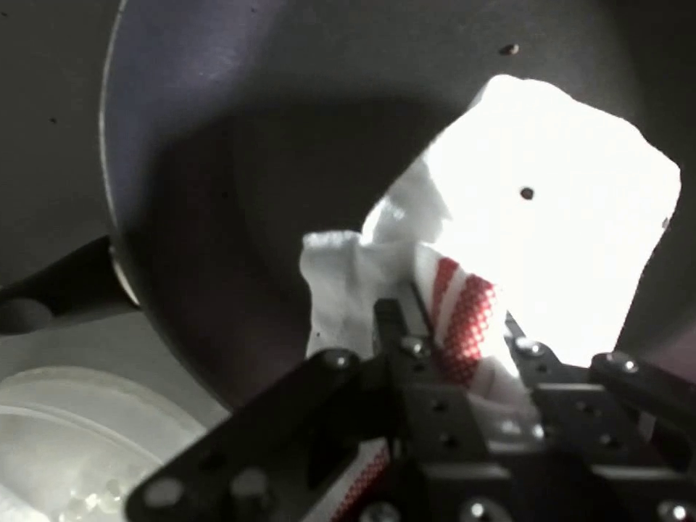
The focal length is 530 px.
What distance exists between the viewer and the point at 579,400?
0.102 metres

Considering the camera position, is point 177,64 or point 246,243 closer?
point 177,64

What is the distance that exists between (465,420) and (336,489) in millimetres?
37

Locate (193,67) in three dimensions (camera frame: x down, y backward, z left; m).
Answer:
(-0.087, -0.237, 0.069)

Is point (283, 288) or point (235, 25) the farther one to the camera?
point (283, 288)

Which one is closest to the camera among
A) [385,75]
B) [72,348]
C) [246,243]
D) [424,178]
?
[424,178]

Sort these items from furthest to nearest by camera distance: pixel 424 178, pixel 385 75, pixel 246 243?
pixel 246 243 → pixel 385 75 → pixel 424 178

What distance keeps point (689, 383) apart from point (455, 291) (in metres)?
0.053

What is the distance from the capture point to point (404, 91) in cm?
23.0

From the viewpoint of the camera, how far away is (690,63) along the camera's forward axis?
0.202 m

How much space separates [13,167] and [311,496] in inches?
11.35

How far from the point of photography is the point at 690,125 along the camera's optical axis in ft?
0.698

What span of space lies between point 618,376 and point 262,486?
8.1 cm

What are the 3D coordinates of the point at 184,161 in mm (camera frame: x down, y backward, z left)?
(-48, -253, 78)

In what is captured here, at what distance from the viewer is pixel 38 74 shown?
271 mm

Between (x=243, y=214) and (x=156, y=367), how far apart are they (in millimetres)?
147

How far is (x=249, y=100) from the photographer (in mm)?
248

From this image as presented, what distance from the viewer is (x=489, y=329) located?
127 mm

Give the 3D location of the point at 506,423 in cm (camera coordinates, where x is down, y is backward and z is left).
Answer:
(3.2, -10.4, -3.1)

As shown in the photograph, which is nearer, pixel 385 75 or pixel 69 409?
pixel 385 75

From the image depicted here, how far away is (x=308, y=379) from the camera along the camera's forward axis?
112 millimetres

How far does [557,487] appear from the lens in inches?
3.48

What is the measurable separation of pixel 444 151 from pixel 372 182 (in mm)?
99
